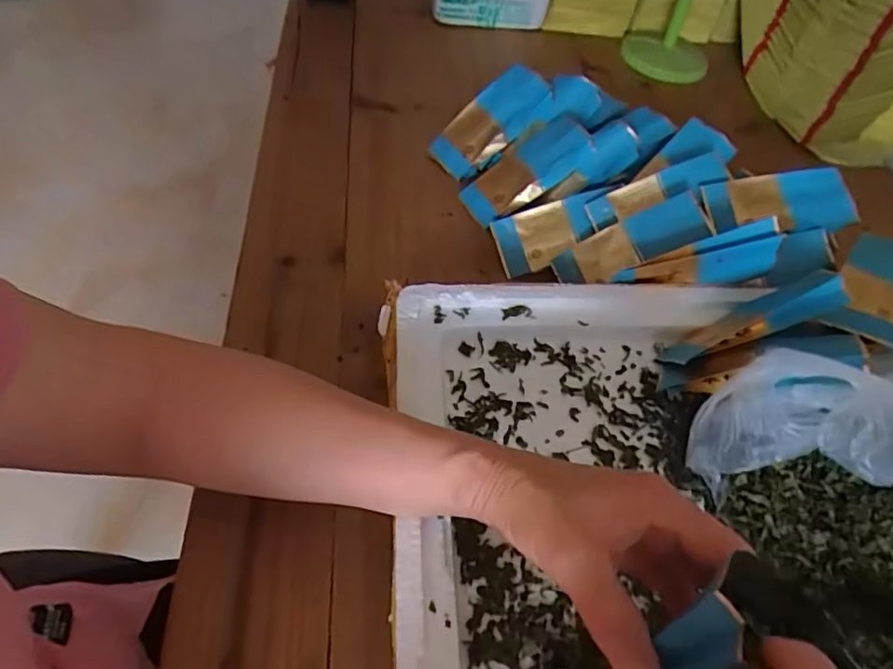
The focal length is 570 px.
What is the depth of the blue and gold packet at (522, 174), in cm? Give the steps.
Edge pixels: (470, 214), (577, 121)
Physical span ≈ 13.1 cm
Apparent span = √((577 - 470)² + (214 - 121)²) = 142 px
Distance from the camera = focal length · physical span / apparent span = 570 · 13.1 / 142 = 52.6 cm
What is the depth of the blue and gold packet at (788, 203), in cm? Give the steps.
Edge pixels: (701, 200), (853, 199)
Physical span ≈ 12.9 cm
Apparent span = √((853 - 701)² + (200 - 199)²) = 152 px
Distance from the camera = focal length · physical span / apparent span = 570 · 12.9 / 152 = 48.4 cm
